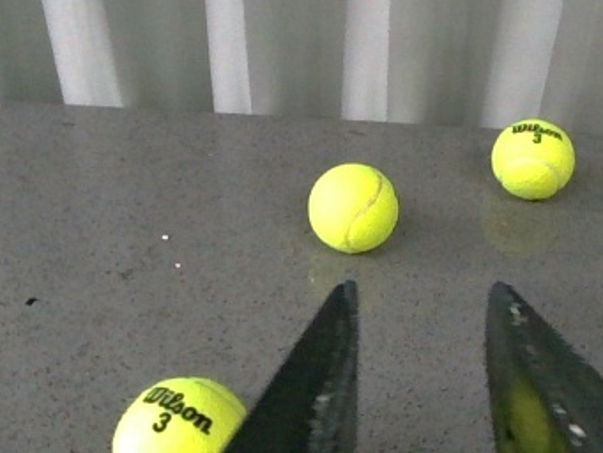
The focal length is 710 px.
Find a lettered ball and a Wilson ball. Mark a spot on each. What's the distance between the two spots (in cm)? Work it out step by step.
Lettered ball: pixel (533, 153), depth ≈ 57.9 cm
Wilson ball: pixel (352, 204), depth ≈ 50.5 cm
Difference across the image ≈ 15.3 cm
Depth difference = 57.9 - 50.5 = 7.4 cm
Total distance = √(difference across the image² + depth difference²) = √(15.3² + 7.4²) = 17.0 cm
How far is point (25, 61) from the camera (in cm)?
72.2
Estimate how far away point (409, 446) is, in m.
0.391
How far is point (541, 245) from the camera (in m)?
0.558
